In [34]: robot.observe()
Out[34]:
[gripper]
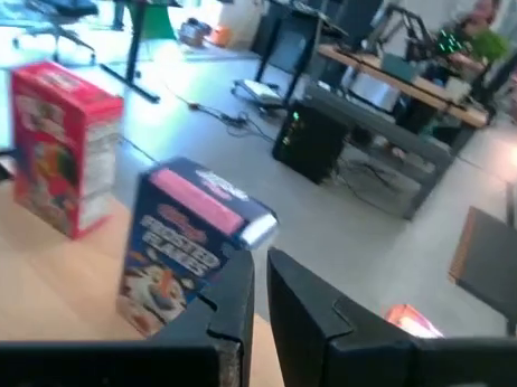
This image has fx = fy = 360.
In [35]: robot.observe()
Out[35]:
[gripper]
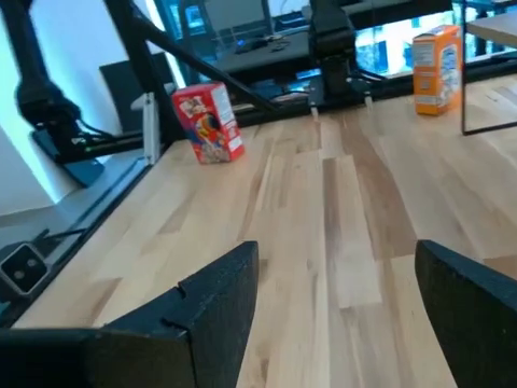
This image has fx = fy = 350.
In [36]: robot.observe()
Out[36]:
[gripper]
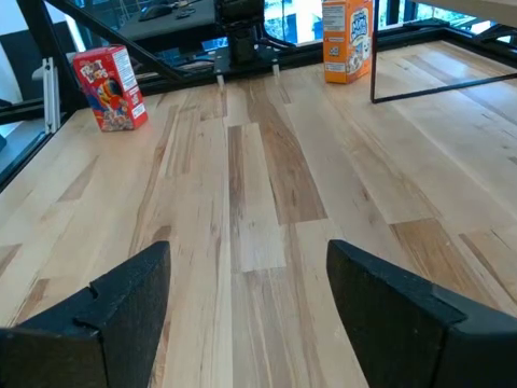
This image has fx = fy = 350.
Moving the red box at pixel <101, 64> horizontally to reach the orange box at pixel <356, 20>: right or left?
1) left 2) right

2) right

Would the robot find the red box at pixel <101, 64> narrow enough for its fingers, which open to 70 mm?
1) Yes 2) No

2) No

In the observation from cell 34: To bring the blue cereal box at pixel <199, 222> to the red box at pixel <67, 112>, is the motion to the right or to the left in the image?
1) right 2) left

2) left

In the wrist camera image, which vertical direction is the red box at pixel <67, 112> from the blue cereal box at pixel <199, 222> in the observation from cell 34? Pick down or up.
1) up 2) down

1) up

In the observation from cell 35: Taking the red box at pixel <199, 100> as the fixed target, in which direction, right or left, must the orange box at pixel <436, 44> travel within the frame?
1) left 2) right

1) left

